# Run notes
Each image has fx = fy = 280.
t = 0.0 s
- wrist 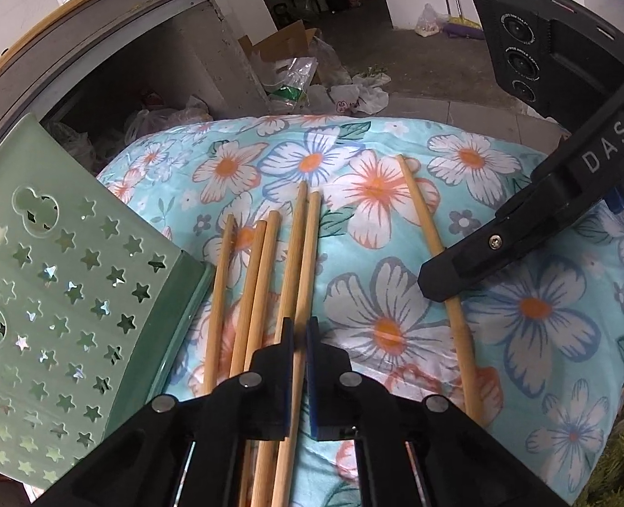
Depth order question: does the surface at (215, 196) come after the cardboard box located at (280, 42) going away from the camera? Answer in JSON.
{"value": false}

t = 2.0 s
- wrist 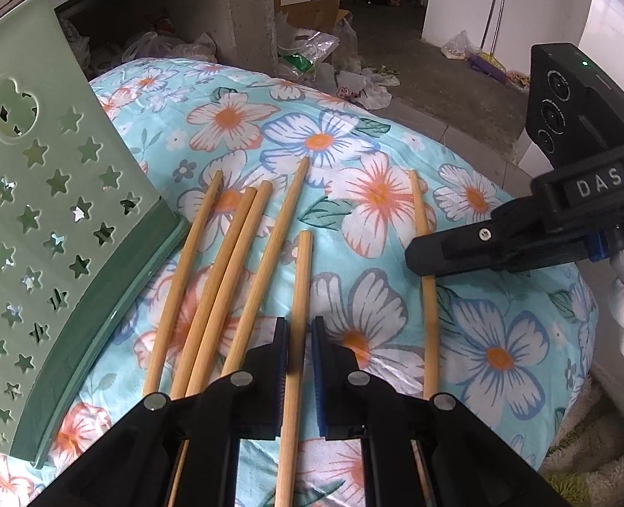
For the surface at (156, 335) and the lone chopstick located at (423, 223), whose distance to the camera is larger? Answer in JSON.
{"value": "lone chopstick located at (423, 223)"}

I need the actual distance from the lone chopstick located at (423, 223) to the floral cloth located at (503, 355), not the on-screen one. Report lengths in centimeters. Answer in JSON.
{"value_cm": 8.3}

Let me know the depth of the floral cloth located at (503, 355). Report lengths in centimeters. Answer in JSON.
{"value_cm": 10.9}

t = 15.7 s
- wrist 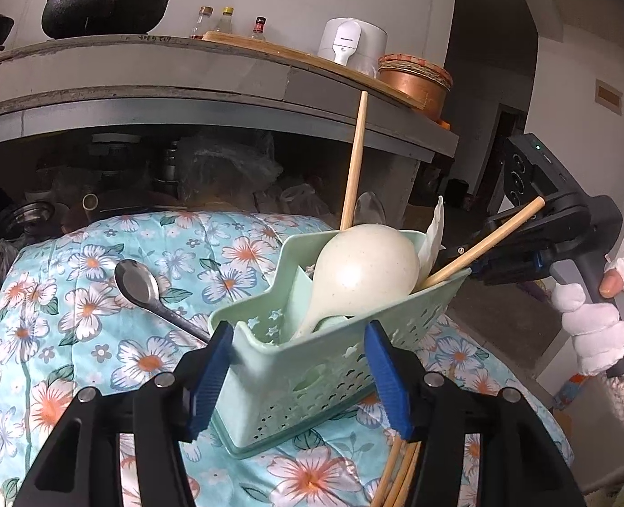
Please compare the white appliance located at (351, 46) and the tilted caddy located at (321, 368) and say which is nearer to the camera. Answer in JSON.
{"value": "tilted caddy"}

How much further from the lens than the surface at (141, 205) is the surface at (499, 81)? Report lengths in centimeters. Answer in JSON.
{"value_cm": 275.7}

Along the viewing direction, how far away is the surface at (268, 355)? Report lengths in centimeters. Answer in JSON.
{"value_cm": 9.7}

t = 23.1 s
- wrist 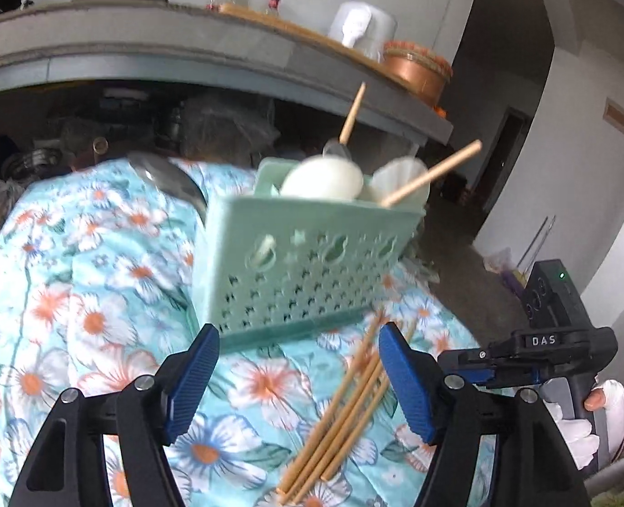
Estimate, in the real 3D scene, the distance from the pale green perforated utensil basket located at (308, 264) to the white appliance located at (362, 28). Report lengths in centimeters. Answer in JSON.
{"value_cm": 85.2}

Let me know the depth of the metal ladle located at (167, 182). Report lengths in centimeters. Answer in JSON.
{"value_cm": 15.9}

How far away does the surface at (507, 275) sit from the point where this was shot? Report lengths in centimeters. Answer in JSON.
{"value_cm": 209.8}

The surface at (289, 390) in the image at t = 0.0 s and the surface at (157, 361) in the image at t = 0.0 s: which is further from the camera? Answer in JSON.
{"value": "surface at (157, 361) in the image at t = 0.0 s"}

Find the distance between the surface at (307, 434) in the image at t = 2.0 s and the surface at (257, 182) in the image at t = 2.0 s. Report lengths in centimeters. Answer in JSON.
{"value_cm": 13.2}

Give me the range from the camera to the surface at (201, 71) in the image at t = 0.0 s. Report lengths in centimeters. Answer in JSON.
{"value_cm": 47.9}

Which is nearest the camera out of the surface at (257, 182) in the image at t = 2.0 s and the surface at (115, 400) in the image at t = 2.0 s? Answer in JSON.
{"value": "surface at (115, 400) in the image at t = 2.0 s"}

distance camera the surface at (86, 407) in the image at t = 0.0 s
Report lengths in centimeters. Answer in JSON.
{"value_cm": 8.5}

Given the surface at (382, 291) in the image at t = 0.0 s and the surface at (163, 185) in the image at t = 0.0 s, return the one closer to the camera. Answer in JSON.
{"value": "surface at (382, 291) in the image at t = 0.0 s"}

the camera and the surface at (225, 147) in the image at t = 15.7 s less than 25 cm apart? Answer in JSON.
{"value": false}

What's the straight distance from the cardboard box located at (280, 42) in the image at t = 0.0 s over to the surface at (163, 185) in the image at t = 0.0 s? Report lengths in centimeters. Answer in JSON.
{"value_cm": 96.9}

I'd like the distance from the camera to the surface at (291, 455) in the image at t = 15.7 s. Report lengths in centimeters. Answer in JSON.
{"value_cm": 16.0}

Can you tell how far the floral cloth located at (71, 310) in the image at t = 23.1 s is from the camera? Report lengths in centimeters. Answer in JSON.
{"value_cm": 15.4}

